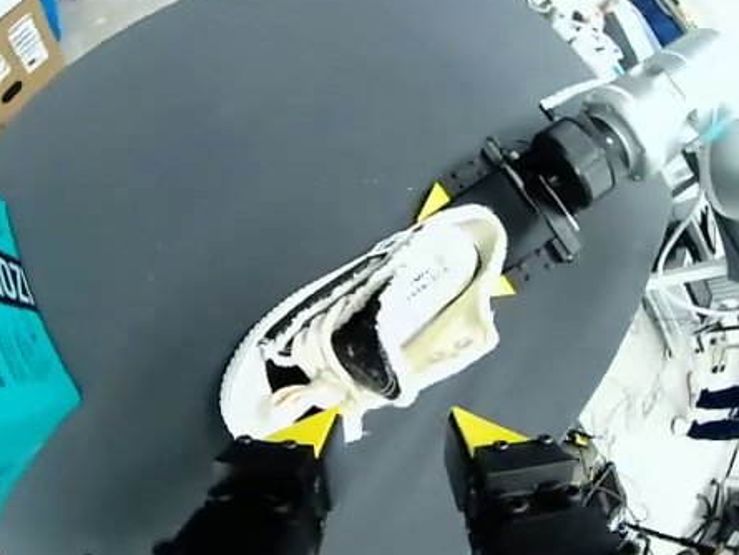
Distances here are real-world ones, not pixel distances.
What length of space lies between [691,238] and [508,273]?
6.517 feet

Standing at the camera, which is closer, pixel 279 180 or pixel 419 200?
pixel 279 180

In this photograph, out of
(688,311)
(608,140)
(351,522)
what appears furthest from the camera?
(688,311)

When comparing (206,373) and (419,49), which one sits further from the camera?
(419,49)

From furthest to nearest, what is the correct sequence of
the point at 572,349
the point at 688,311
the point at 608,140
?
the point at 688,311 > the point at 572,349 > the point at 608,140

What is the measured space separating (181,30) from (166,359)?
14.03 inches

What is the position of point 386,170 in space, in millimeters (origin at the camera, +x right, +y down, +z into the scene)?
(14, -99, 313)

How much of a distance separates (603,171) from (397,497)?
1.039ft

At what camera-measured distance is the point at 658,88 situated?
20.7 centimetres

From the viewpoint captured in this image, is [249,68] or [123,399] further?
[249,68]

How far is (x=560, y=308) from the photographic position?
13.31 inches

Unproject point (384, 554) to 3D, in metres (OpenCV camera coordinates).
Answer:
(0.008, 0.249, 0.245)

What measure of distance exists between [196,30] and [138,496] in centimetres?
47.0

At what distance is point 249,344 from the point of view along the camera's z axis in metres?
0.232

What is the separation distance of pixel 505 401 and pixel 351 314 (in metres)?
0.198

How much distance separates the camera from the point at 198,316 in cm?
25.1

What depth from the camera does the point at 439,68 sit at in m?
0.358

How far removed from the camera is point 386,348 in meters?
0.184

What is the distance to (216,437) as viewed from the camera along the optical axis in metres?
0.236

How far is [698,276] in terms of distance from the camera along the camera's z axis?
987mm

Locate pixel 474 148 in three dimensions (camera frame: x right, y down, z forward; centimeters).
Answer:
(10.9, -13.8, 34.5)

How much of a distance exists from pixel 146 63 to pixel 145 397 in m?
0.334

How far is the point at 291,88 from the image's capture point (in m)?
0.306
